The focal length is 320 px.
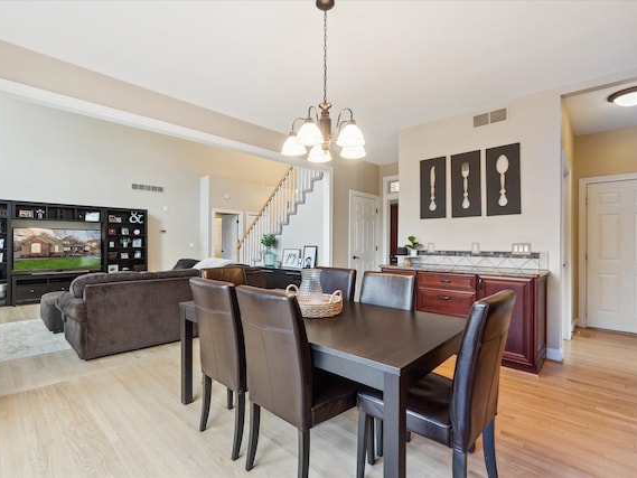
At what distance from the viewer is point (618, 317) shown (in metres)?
4.36

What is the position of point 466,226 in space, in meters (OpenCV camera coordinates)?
(1.78, -0.15, 3.89)

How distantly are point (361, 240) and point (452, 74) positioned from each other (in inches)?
128

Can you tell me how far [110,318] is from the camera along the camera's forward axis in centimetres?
325

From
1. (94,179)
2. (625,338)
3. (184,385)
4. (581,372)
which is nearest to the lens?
(184,385)

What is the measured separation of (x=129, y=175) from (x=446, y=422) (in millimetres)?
8372

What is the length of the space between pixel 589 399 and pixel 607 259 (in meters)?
2.82

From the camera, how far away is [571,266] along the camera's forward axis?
174 inches

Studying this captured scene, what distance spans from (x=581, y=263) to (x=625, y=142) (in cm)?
169

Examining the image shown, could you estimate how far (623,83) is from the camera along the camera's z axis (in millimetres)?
3070

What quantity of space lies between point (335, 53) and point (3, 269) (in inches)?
291

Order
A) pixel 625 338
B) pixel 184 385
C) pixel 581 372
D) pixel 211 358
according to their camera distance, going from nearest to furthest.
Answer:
pixel 211 358, pixel 184 385, pixel 581 372, pixel 625 338

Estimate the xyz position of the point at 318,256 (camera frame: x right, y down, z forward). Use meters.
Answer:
(-0.01, 0.33, 5.91)

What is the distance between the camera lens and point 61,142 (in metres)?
6.69

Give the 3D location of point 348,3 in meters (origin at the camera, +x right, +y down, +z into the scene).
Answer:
(0.20, -1.56, 2.12)

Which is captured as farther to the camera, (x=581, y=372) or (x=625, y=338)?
(x=625, y=338)

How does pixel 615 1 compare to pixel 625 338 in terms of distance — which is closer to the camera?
pixel 615 1

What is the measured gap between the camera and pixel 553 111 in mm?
3309

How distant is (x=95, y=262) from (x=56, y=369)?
192 inches

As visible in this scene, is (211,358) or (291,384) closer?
(291,384)

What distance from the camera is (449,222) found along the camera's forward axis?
4.02m

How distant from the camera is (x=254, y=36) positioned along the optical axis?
247 cm

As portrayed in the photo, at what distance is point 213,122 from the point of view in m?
3.77
